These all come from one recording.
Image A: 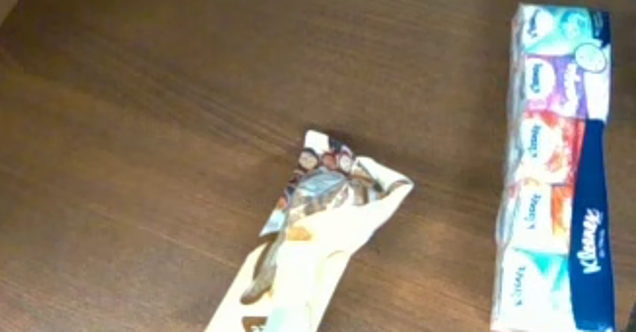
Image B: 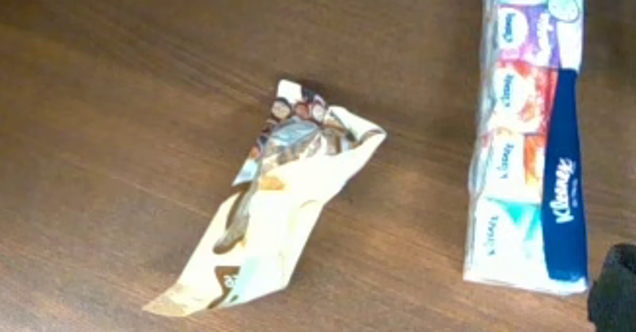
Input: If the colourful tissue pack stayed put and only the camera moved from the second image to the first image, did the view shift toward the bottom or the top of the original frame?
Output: the top
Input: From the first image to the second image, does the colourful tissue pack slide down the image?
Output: no
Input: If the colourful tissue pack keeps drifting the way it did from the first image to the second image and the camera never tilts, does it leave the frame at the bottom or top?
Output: top
